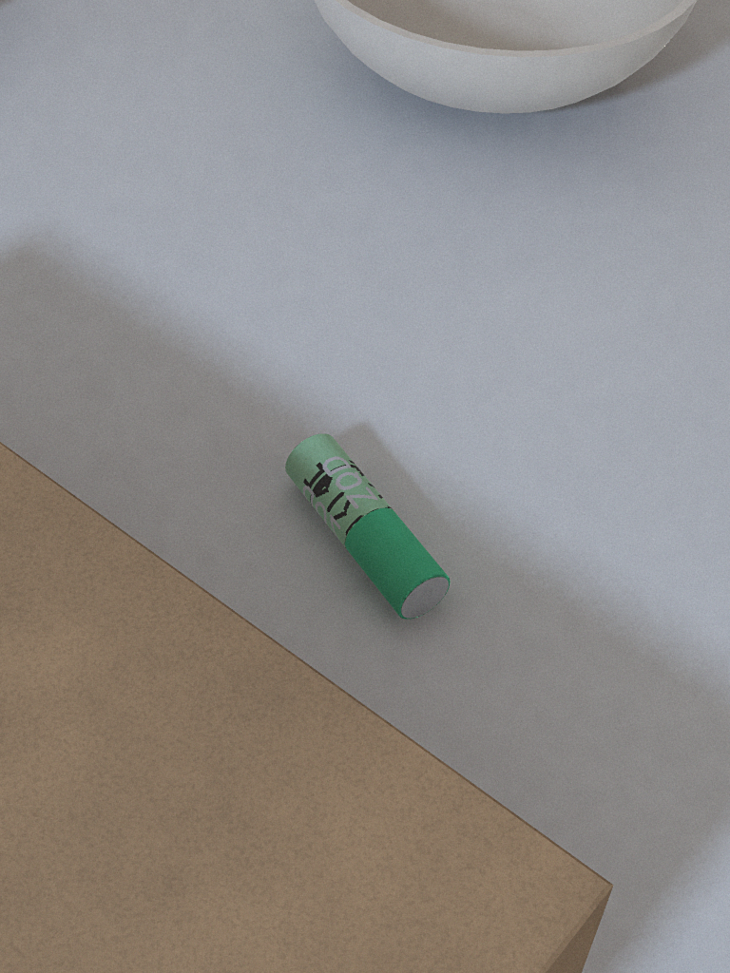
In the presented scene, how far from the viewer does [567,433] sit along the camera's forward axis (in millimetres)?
391

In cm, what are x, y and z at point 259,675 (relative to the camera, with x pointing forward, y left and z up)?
(26.7, 1.8, -3.3)

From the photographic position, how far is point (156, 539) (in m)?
0.363

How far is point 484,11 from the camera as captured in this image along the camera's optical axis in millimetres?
506

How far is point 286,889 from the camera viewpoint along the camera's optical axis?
24.1 centimetres

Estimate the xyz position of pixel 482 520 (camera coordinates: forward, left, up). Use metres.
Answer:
(0.371, -0.028, -0.008)

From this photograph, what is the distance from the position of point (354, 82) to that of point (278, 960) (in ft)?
1.053

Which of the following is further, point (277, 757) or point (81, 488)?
point (81, 488)

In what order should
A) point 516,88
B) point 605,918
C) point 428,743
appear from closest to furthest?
1. point 605,918
2. point 428,743
3. point 516,88

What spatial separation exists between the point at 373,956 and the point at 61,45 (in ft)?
1.141

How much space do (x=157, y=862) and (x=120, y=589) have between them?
55 millimetres

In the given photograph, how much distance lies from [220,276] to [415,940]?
0.232 meters

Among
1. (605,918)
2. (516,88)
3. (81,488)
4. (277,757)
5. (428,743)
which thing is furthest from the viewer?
(516,88)

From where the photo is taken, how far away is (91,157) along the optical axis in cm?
45.5

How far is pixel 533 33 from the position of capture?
0.499m

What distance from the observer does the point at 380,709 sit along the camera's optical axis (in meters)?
0.335

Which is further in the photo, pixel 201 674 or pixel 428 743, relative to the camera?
pixel 428 743

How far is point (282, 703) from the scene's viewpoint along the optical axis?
263 millimetres

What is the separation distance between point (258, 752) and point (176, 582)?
0.038 metres

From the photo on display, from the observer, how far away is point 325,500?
0.359m

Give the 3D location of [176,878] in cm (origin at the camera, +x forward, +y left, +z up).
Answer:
(24.2, 3.0, -6.2)

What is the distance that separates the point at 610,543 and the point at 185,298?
0.443 feet

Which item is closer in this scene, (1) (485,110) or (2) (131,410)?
(2) (131,410)
